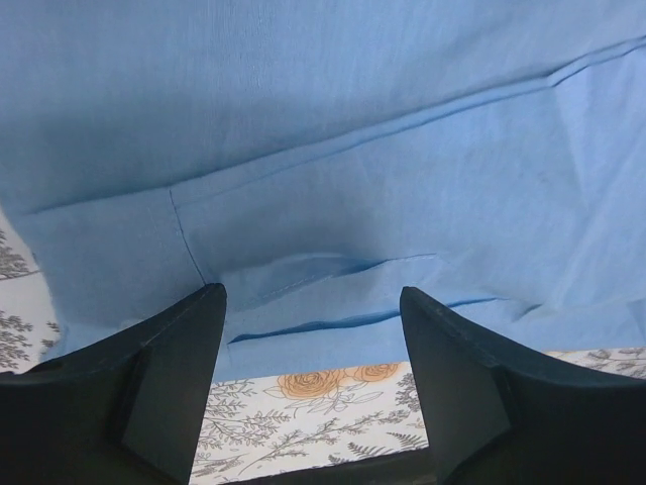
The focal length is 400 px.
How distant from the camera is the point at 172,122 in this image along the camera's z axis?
0.130 m

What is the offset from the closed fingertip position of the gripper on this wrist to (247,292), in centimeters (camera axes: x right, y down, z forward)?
(-2.8, 0.2, 2.3)

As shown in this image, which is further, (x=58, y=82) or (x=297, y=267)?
(x=297, y=267)

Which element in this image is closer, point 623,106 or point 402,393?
point 623,106

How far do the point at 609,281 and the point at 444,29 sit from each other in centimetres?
15.9

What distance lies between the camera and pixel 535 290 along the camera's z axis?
0.197 m

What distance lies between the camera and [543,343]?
9.21 inches

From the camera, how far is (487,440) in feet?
0.245

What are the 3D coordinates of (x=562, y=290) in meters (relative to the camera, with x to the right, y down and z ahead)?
(0.126, 0.023, 0.200)

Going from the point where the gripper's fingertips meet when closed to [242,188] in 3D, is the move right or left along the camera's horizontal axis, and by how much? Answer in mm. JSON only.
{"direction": "left", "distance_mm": 25}

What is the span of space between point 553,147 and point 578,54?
33 mm

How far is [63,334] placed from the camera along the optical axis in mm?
175

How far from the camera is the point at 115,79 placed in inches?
4.69

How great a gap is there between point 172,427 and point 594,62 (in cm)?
18.0

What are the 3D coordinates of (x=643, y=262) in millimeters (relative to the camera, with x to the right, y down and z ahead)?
(166, 8, 197)

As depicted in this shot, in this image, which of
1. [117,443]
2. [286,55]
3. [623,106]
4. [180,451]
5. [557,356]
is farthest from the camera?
[557,356]

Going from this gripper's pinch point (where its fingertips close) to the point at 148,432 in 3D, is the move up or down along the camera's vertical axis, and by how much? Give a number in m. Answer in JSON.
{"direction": "down", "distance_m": 0.022}

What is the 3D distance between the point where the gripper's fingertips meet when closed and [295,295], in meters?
0.031

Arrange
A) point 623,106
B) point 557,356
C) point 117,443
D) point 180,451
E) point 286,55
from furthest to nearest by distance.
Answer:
1. point 557,356
2. point 623,106
3. point 286,55
4. point 180,451
5. point 117,443

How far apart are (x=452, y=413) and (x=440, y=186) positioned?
0.302 feet

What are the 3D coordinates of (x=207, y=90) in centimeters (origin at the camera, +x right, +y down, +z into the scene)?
(-3.5, -5.0, 12.7)

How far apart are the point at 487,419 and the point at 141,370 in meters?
0.069

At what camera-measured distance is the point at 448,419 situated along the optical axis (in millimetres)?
96

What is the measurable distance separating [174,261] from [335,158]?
76 mm

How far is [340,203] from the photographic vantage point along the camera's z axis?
0.156 meters

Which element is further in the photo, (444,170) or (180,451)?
(444,170)

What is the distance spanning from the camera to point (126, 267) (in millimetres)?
156
